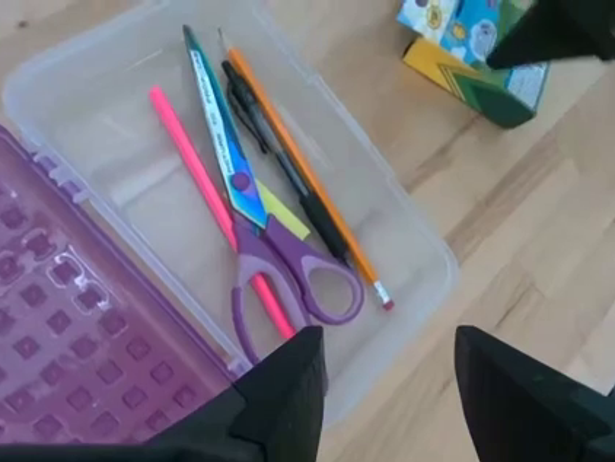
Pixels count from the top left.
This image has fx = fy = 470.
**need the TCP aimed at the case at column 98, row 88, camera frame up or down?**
up

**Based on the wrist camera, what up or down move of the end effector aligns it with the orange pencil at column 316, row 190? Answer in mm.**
up: 3

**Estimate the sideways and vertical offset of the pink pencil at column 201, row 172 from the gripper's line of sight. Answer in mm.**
left: 89, up: 17

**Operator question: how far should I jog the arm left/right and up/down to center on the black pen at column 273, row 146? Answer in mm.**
left: 54, up: 28

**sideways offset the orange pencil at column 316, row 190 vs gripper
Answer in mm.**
left: 30

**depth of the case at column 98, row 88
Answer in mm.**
243

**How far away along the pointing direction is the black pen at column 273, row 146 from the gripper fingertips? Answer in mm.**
181

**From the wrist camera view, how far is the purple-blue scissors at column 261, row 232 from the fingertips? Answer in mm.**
155

